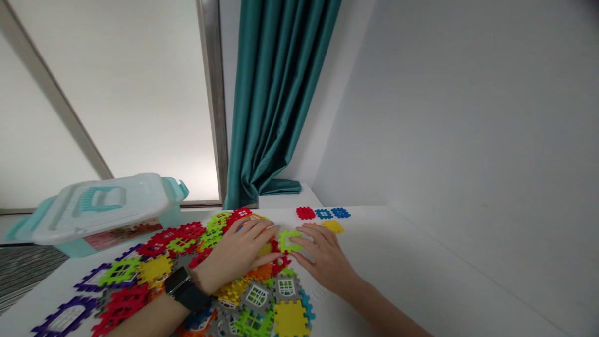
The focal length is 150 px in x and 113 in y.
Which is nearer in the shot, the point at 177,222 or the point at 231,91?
the point at 177,222

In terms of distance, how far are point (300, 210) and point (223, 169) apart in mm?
785

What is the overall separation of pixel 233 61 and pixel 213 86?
17.7 centimetres

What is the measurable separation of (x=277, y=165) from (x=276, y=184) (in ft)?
0.895

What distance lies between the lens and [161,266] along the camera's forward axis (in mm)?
272

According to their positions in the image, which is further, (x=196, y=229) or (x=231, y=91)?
(x=231, y=91)

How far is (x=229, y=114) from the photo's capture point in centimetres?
83.9

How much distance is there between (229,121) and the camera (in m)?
0.864

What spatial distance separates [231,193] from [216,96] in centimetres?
76.2

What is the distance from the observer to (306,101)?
761 mm

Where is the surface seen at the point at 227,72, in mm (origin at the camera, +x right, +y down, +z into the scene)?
(-350, -627, 719)

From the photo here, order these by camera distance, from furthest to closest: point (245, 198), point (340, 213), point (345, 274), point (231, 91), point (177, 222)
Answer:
1. point (245, 198)
2. point (231, 91)
3. point (340, 213)
4. point (177, 222)
5. point (345, 274)

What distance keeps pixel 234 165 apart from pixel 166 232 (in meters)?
0.582

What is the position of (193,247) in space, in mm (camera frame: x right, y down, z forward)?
(-249, 247, 334)

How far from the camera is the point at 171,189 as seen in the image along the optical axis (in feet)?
1.239

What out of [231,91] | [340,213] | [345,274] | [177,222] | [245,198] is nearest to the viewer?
[345,274]

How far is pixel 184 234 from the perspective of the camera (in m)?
0.355

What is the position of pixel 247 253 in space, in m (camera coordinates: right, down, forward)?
(-0.088, 0.192, 0.252)

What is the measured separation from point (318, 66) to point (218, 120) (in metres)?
0.606

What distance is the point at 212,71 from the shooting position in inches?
27.19

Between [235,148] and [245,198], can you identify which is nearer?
[235,148]

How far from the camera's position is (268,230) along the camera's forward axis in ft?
0.947

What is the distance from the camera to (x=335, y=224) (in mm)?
500
